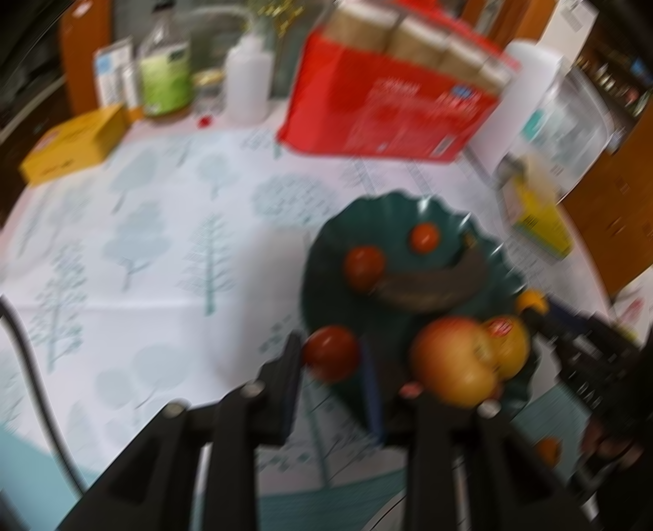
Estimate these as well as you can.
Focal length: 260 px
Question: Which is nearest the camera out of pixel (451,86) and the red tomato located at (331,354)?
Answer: The red tomato located at (331,354)

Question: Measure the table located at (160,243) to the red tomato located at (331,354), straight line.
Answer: Roughly 18.0 cm

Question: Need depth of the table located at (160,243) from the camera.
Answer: Roughly 19.2 cm

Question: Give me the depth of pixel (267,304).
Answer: Roughly 18.7 cm

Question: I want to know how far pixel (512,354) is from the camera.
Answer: Roughly 15.3 cm

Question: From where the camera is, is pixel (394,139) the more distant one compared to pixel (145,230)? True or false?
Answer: True

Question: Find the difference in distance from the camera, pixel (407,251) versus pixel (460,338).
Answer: Roughly 10.1 cm

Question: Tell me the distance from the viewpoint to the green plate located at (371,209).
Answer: Roughly 23.0 cm

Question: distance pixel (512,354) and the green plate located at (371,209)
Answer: Roughly 17.4 cm

